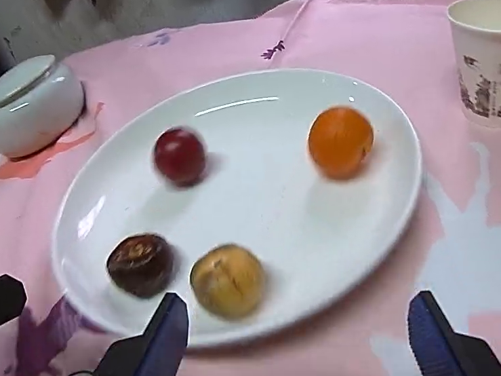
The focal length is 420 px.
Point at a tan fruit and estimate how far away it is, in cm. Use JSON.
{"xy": [227, 279], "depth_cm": 19.8}
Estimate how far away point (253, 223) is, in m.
0.266
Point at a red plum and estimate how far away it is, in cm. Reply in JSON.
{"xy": [179, 157], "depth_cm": 28.8}
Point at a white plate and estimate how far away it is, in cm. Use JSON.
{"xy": [277, 218], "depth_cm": 26.6}
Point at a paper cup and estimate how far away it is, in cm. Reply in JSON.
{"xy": [495, 62], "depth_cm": 24.8}
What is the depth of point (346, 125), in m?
0.257
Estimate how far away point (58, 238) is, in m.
0.249
